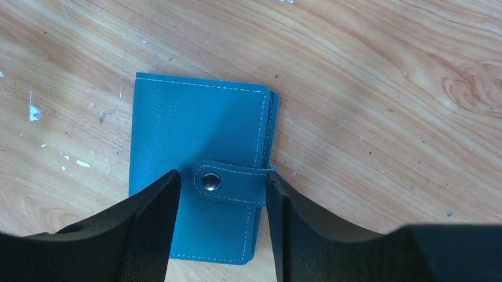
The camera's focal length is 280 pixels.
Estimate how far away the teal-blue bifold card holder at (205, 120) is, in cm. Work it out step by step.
True size ~ 10.3 cm
Edge pixels: (190, 259), (208, 79)
Size in the image = sqrt((208 - 190)**2 + (259 - 79)**2) = 181 px
Depth = focal length * true size / size in the image = 280 * 10.3 / 181 = 15.9 cm
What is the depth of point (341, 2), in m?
0.151
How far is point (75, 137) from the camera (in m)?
0.171
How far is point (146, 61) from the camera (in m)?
0.161
